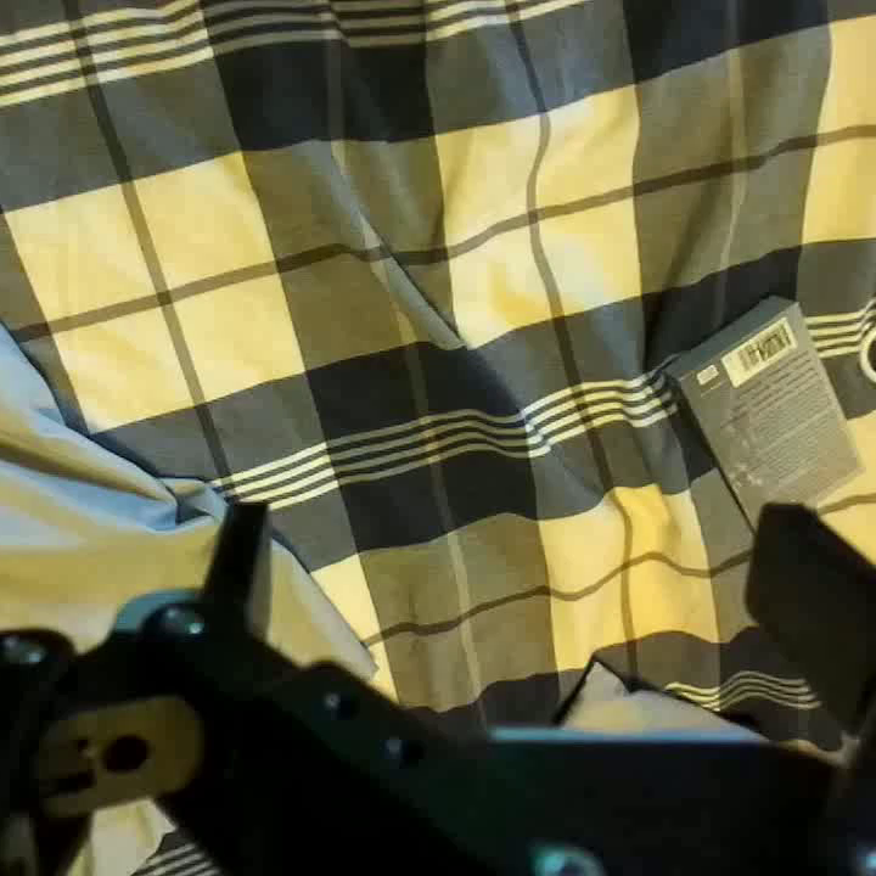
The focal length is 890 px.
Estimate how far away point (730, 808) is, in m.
0.086
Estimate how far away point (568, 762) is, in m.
0.093
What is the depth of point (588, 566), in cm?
72.8
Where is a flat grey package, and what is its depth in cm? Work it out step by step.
Position in the image: (768, 414)
Edge pixels: (712, 448), (829, 379)
Size in pixels = √((829 − 712)² + (448 − 379)²) = 136 px
True size ≈ 10.7 cm
Distance = focal length × true size ÷ size in pixels = 890 × 10.7 ÷ 136 = 70.0 cm
